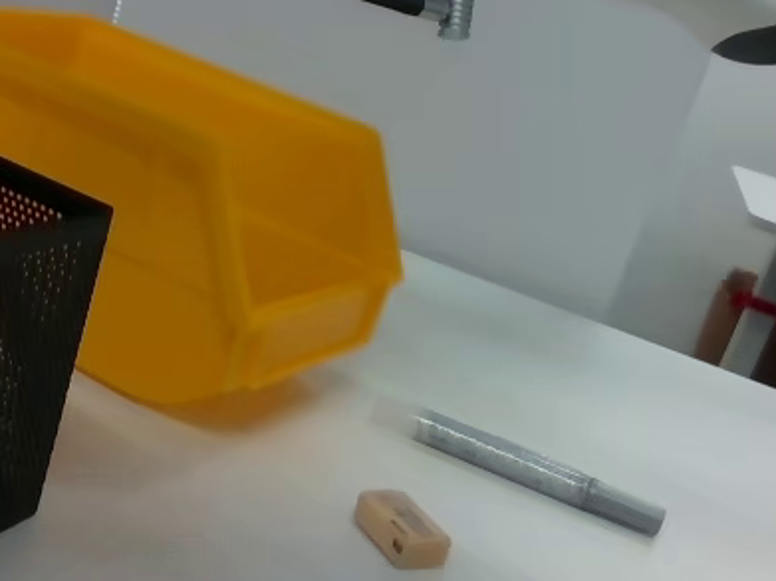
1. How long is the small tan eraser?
0.037 m
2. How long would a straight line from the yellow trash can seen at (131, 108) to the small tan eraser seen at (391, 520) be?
0.184 m
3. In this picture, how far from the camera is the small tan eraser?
0.446 m
